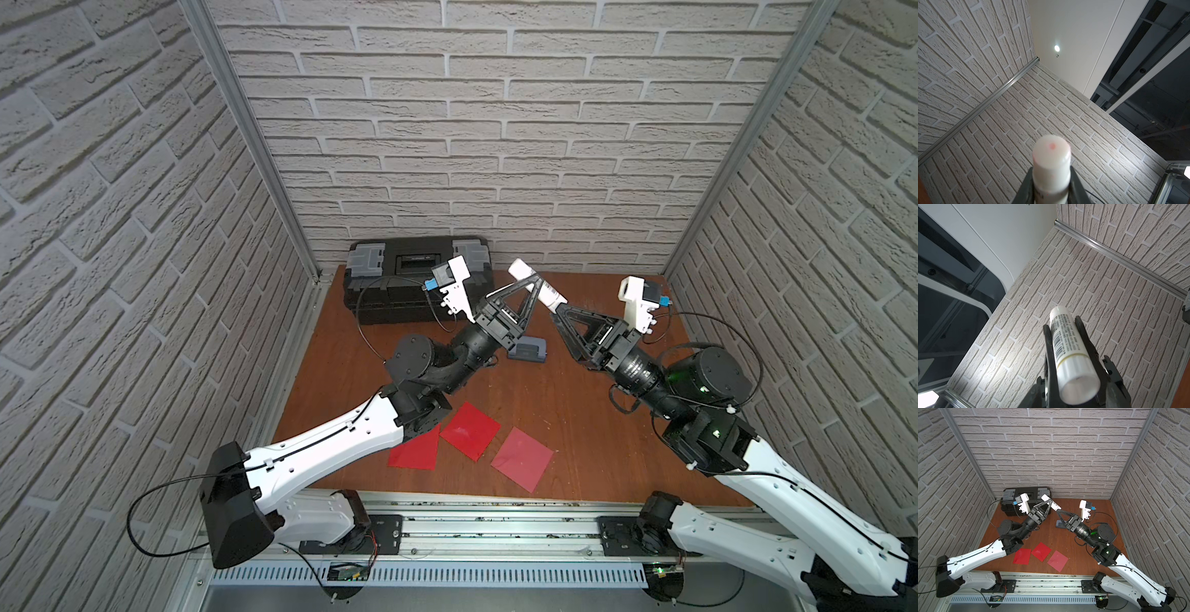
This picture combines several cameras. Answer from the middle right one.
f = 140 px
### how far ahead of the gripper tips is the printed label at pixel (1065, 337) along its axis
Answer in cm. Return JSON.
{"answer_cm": 3.0}

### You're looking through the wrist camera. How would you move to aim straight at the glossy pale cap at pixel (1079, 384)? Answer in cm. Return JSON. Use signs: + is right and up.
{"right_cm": 0.2, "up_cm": 1.2}

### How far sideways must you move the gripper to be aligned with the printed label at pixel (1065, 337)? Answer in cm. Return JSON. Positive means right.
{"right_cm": -0.8}

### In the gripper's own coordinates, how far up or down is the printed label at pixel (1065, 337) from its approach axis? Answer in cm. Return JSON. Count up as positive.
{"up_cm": 1.9}

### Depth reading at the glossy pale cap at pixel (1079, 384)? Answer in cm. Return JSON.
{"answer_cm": 8.6}

